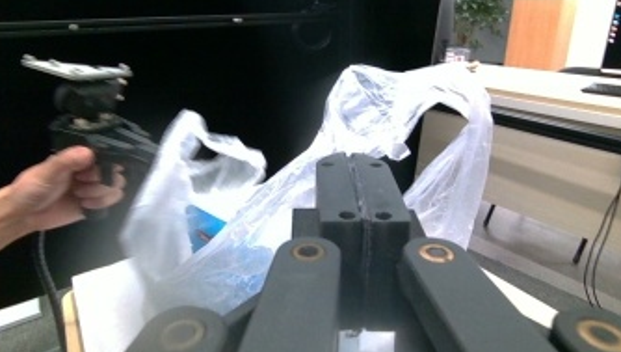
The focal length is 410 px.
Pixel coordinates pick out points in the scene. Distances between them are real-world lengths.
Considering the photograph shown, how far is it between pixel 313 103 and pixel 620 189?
1.18m

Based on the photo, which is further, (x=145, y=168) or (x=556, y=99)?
(x=556, y=99)

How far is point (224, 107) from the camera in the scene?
156.4 centimetres

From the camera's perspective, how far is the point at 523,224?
2.08 meters

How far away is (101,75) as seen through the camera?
0.39 meters

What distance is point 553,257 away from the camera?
5.916 ft

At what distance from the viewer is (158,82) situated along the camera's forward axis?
140.0cm

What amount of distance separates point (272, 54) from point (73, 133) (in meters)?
1.34

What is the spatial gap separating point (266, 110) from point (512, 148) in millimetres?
1010

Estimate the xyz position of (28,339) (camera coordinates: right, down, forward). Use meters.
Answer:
(-0.999, 0.580, 1.452)

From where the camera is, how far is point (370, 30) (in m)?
1.66

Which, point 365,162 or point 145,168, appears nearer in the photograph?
point 365,162

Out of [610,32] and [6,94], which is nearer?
[6,94]

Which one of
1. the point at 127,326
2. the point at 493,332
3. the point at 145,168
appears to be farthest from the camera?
the point at 127,326

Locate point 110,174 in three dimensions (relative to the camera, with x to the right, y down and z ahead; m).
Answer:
(-0.198, -0.002, 0.401)

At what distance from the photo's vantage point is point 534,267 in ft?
5.72

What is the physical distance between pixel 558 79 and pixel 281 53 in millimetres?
1233

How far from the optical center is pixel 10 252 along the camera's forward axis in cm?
135.2

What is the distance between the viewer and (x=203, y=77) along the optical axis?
58.51 inches

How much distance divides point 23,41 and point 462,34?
5.01 meters

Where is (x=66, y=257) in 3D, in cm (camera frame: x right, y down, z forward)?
(-84.8, 28.3, 141.1)

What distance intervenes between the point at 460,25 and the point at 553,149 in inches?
162.14

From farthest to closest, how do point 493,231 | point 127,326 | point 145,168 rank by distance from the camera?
point 493,231 > point 127,326 > point 145,168
